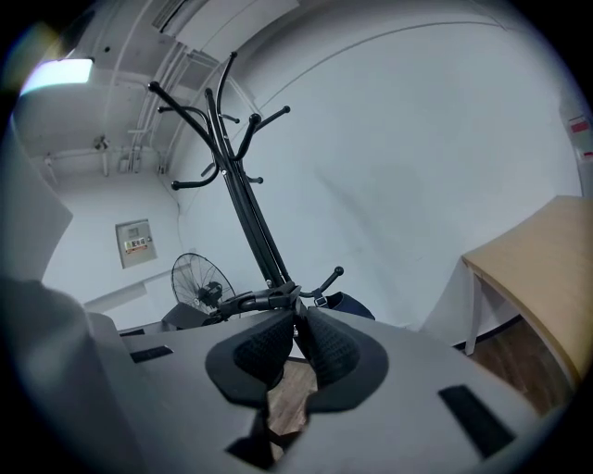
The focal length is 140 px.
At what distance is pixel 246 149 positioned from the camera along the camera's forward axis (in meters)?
0.244

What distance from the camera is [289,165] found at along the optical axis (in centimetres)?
83.6

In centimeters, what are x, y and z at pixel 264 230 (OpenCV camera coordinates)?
(-7.4, -1.6, 29.6)

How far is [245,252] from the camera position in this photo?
3.885 feet

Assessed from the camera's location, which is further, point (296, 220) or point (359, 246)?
point (296, 220)

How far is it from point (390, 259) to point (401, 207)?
27.2cm

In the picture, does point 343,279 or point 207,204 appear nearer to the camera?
point 343,279

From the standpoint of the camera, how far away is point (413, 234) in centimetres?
59.3

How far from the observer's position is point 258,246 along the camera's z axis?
0.282m

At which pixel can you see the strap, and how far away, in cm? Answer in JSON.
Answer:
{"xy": [251, 301], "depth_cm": 10.9}

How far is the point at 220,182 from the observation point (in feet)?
4.000

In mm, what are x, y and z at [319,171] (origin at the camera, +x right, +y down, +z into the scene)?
(116, -385, 761)

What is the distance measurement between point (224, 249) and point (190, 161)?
52.67 inches

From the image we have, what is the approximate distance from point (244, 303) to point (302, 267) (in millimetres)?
810

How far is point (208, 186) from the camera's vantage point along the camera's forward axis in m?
1.318

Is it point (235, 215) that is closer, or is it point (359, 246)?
point (359, 246)

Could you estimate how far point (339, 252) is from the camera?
2.564 ft

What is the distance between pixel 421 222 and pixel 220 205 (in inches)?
60.93
